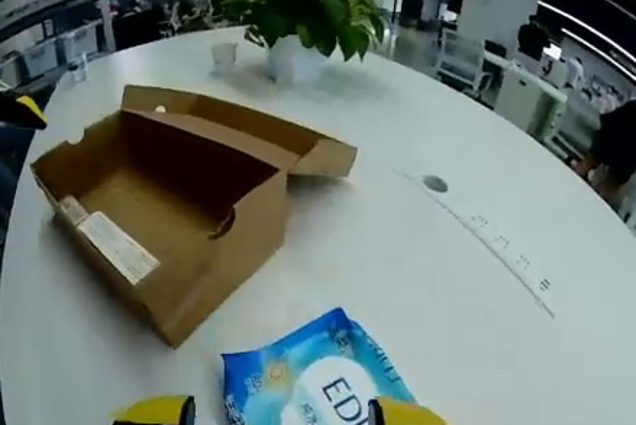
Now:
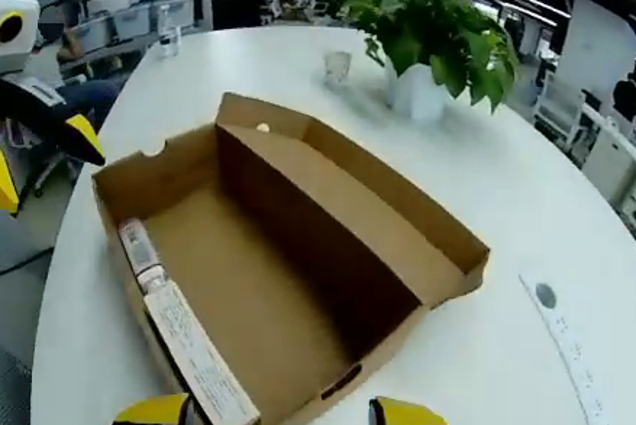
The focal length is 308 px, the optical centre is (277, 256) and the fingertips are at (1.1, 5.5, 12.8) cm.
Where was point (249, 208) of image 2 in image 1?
[155, 173]
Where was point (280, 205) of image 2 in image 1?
[177, 159]
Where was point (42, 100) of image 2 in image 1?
out of view
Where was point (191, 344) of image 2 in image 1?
[115, 241]
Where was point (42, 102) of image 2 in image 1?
out of view
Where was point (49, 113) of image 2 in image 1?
[2, 97]
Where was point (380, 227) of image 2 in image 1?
[257, 147]
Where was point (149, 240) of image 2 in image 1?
[82, 204]
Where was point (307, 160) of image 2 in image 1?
[200, 123]
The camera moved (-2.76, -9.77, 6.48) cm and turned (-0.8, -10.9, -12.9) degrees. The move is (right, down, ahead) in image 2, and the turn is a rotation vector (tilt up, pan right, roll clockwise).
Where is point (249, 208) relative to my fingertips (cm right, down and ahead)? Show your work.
Same point in image 1: (155, 173)
Lens distortion: too large to triangulate
Estimated depth ≈ 34.5 cm
Right of the camera = (x − centre x) × depth / focal length = (249 − 277) × 34.5 / 308 = -3.1 cm
Down from the camera = (y − centre y) × depth / focal length = (208 − 256) × 34.5 / 308 = -5.4 cm
Offset = (right, down, depth) − fingertips = (-3.1, -5.4, 34.5) − (1.1, 5.5, 12.8) = (-4.2, -10.9, 21.7) cm
Would closing now pinch that exact spot? no
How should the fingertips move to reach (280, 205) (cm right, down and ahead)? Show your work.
Same point in image 1: (177, 159)
Lens distortion: too large to triangulate
Estimated depth ≈ 28.6 cm
Right of the camera = (x − centre x) × depth / focal length = (280 − 277) × 28.6 / 308 = 0.3 cm
Down from the camera = (y − centre y) × depth / focal length = (205 − 256) × 28.6 / 308 = -4.7 cm
Offset = (right, down, depth) − fingertips = (0.3, -4.7, 28.6) − (1.1, 5.5, 12.8) = (-0.8, -10.2, 15.8) cm
Would closing now pinch that exact spot? no
